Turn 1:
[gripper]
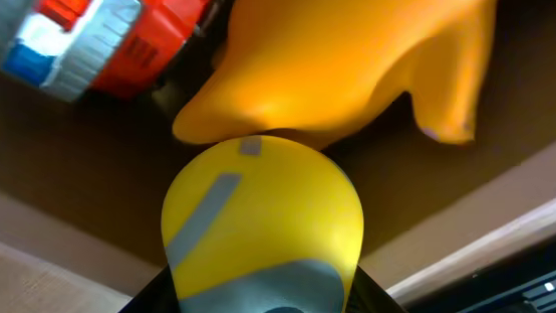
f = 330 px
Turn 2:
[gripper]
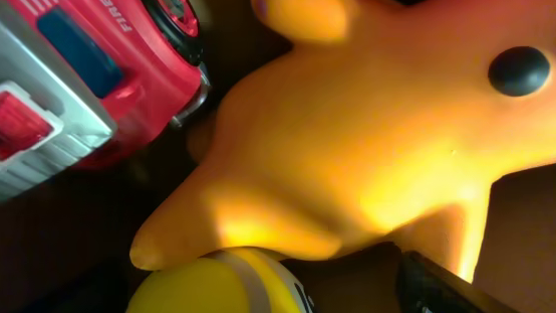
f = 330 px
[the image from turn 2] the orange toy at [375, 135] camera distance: 8.2 cm
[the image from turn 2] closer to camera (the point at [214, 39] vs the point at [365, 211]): The point at [365, 211]
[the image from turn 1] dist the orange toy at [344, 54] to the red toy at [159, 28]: 5.6 cm
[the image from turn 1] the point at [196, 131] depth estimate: 10.7 cm
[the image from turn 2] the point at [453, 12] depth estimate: 8.0 cm
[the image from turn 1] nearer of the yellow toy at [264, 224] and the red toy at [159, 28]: The yellow toy
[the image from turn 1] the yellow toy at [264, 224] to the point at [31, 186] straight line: 7.0 cm
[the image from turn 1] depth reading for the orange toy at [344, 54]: 9.2 cm
